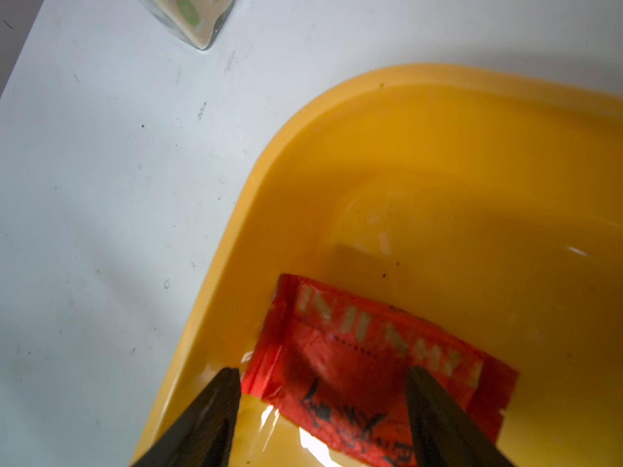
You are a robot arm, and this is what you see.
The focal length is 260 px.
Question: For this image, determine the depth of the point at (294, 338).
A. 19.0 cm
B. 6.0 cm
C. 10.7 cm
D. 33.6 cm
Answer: C.

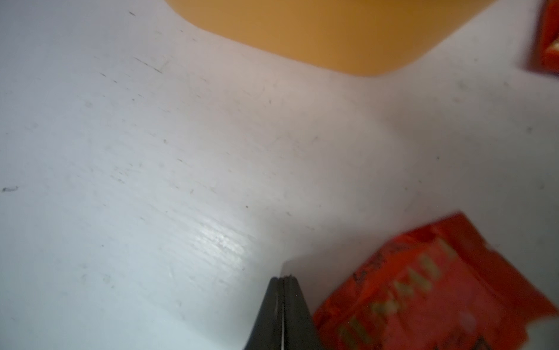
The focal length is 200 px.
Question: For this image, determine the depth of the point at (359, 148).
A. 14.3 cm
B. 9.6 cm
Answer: B.

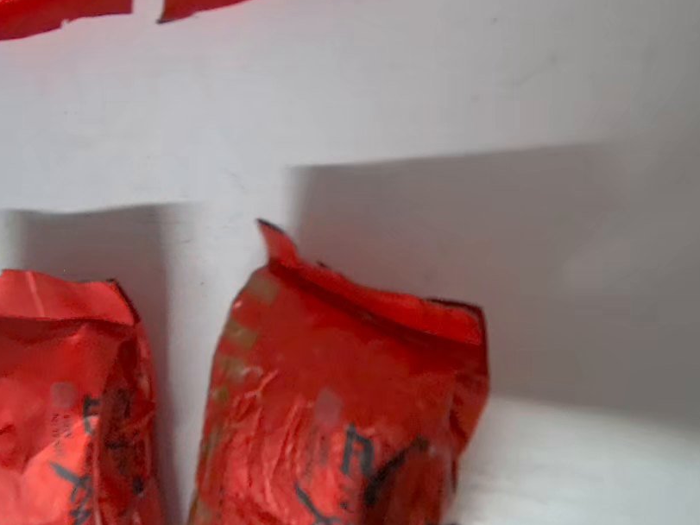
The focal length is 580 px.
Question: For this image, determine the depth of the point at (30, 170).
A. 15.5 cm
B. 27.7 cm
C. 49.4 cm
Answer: A.

